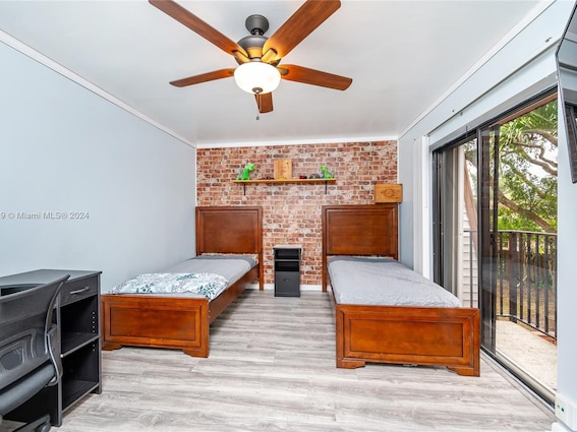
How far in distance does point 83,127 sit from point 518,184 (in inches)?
143

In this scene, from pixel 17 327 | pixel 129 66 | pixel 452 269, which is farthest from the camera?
pixel 452 269

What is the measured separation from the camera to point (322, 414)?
171cm

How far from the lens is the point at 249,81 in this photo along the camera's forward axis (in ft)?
5.48

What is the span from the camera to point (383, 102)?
3.06m

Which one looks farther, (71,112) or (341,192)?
(341,192)

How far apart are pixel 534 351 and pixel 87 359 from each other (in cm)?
326

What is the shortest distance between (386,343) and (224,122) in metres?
3.16

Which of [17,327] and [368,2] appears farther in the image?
[368,2]

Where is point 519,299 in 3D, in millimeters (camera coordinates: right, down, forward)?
(1767, 639, 2131)

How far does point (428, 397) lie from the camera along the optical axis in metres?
1.87

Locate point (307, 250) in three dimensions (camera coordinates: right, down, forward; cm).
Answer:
(32, 57, 456)

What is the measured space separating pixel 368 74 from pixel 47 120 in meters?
2.67

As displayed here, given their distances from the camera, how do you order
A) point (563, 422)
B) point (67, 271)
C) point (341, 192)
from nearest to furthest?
point (563, 422), point (67, 271), point (341, 192)

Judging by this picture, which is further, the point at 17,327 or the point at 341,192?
the point at 341,192

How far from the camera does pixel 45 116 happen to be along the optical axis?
2109 mm

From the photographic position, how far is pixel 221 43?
1567 millimetres

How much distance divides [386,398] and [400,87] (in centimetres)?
267

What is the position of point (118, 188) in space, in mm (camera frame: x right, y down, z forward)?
(-1814, -293, 2890)

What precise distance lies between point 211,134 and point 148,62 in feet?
6.58

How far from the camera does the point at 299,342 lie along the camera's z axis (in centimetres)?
266

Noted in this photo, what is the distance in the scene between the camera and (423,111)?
331 cm

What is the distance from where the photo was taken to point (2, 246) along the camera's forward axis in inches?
71.0
